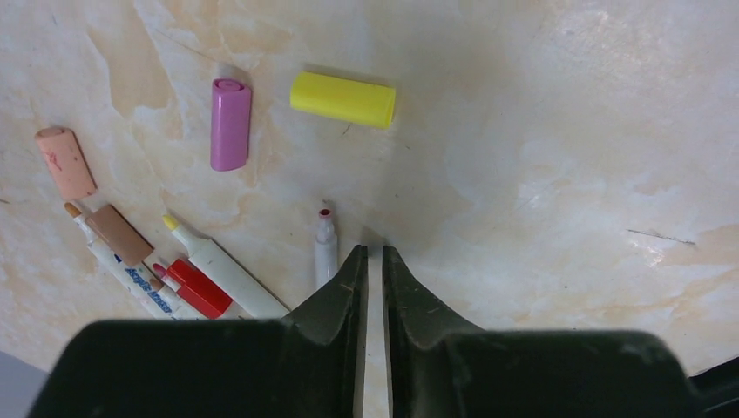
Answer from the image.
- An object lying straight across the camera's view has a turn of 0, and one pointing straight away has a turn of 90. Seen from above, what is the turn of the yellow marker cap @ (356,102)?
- approx. 7 degrees
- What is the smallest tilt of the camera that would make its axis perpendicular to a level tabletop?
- approx. 37 degrees
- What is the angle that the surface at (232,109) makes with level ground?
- approx. 47 degrees
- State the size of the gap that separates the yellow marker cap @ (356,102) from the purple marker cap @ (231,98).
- approx. 0.7 inches
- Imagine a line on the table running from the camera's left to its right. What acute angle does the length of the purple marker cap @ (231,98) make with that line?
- approx. 78 degrees
